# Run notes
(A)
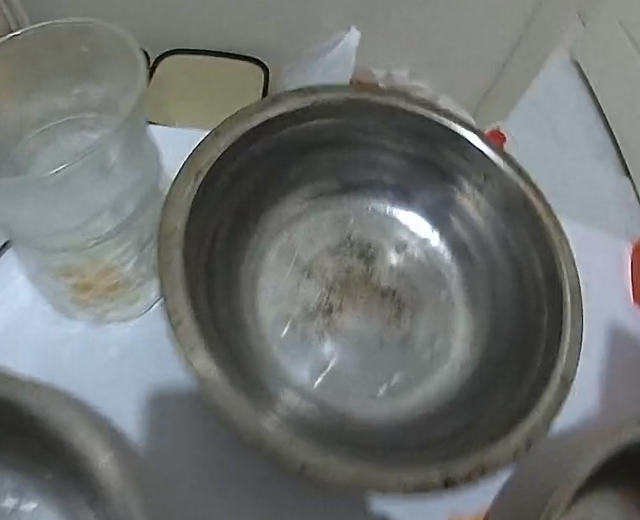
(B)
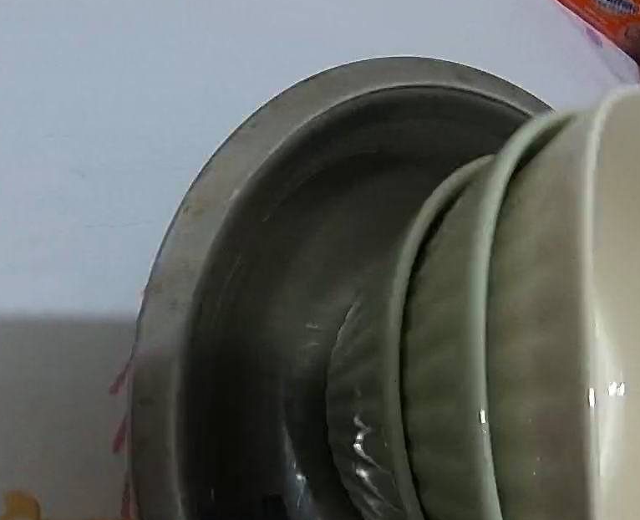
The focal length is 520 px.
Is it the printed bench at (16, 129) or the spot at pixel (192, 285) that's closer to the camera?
spot at pixel (192, 285)
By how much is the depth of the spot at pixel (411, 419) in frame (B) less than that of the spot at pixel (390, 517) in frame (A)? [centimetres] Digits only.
14.1
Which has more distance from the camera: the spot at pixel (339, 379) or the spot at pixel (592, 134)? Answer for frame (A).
spot at pixel (592, 134)
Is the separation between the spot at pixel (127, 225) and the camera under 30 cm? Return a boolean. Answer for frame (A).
True
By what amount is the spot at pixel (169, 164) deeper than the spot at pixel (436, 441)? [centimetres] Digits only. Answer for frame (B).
7.2
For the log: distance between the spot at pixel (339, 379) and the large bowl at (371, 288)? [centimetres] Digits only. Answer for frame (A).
5.5
